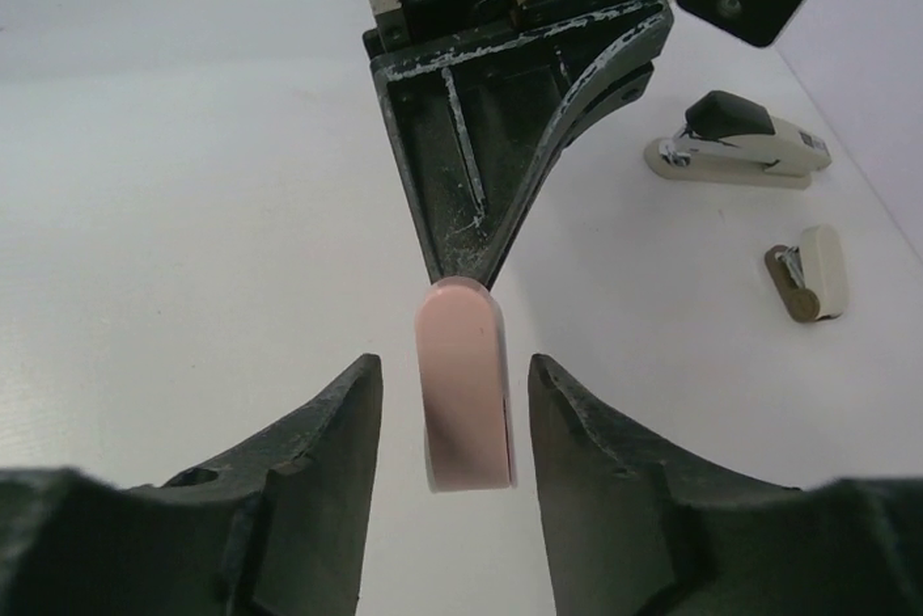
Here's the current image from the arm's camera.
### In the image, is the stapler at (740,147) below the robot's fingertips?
No

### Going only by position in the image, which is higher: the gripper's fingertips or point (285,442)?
The gripper's fingertips

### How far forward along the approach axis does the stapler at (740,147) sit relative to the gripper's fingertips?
~27.6 centimeters

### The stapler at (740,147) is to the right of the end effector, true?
Yes

